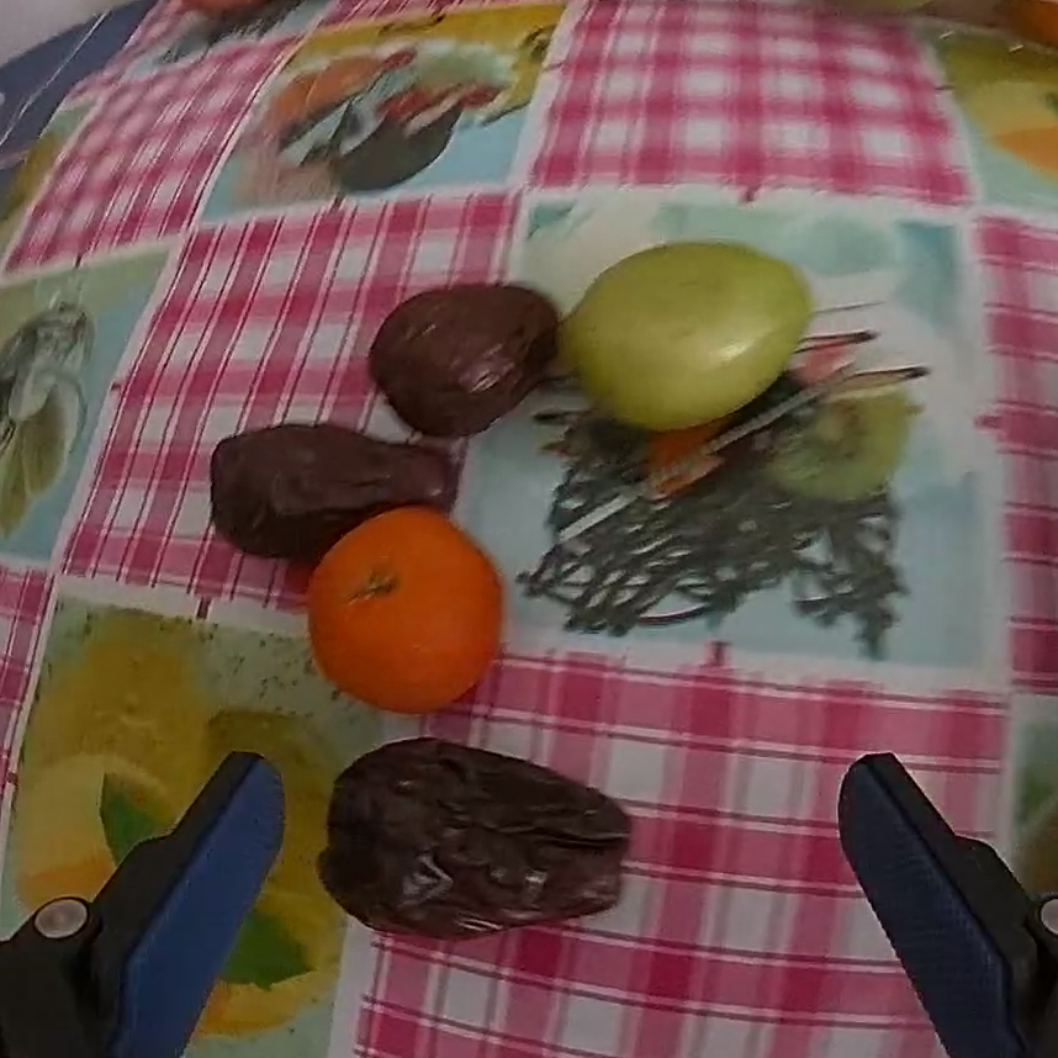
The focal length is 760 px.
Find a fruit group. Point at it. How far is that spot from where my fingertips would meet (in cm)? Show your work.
Where the fingertips would meet: at (563, 764), depth ≈ 12.9 cm
Fruit group: at (406, 601), depth ≈ 12.3 cm
Forward = object depth - fingertip depth = 12.3 - 12.9 = -0.6 cm
Right of the fingertips ≈ -2.6 cm
Down from the fingertips ≈ -2.9 cm
Straight-line distance = √(forward² + right² + down²) = √((-0.6)² + (-2.6)² + (-2.9)²) = 3.9 cm
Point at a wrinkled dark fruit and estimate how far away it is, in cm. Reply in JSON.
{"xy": [446, 840], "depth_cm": 10.9}
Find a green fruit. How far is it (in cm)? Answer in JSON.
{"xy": [680, 333], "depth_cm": 12.8}
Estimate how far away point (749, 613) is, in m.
0.139
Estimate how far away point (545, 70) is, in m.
0.200
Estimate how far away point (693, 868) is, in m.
0.126
